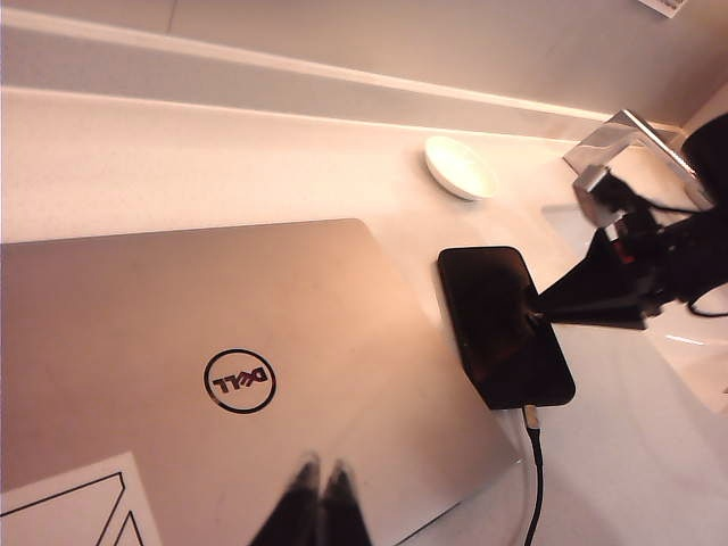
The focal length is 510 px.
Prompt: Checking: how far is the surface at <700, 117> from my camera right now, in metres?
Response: Close to 1.124 m.

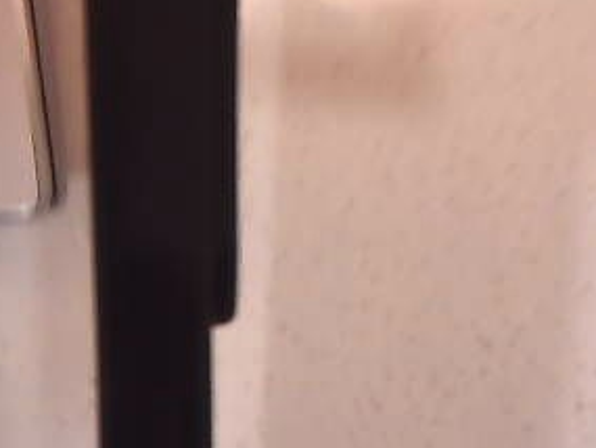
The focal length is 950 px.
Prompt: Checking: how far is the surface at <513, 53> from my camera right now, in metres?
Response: Close to 0.186 m.

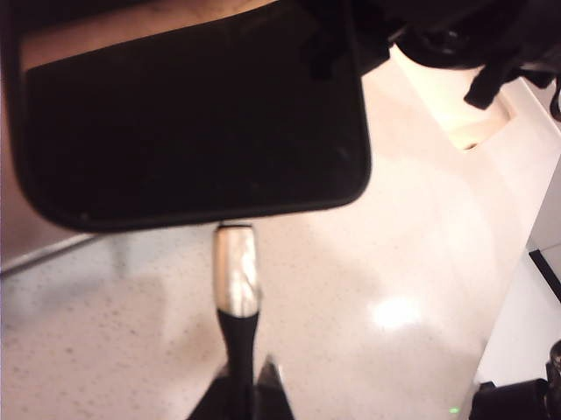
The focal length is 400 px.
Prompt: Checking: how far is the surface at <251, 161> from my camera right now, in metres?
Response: Close to 0.088 m.

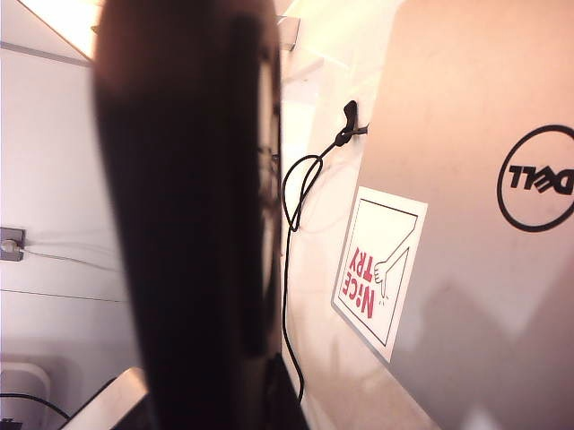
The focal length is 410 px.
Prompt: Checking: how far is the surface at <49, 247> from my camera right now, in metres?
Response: Close to 1.086 m.

